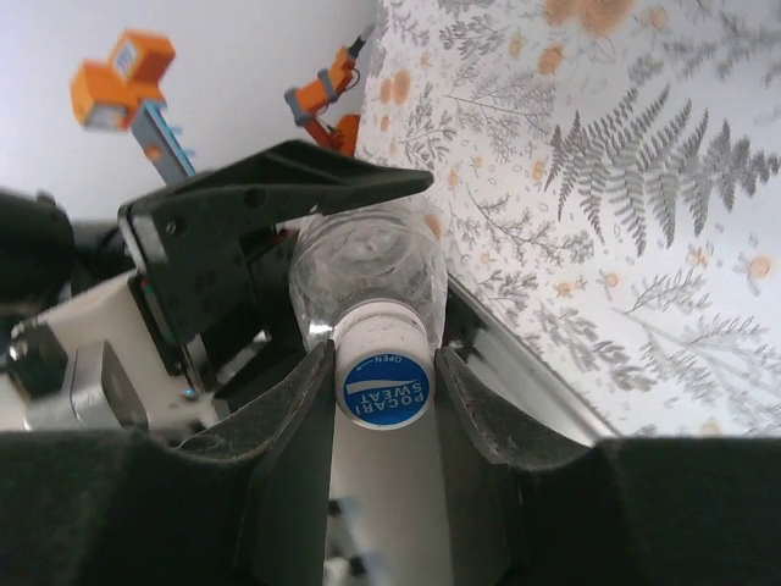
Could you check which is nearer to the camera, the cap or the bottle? cap
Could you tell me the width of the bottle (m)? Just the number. 0.056
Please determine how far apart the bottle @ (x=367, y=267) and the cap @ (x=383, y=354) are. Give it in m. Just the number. 0.054
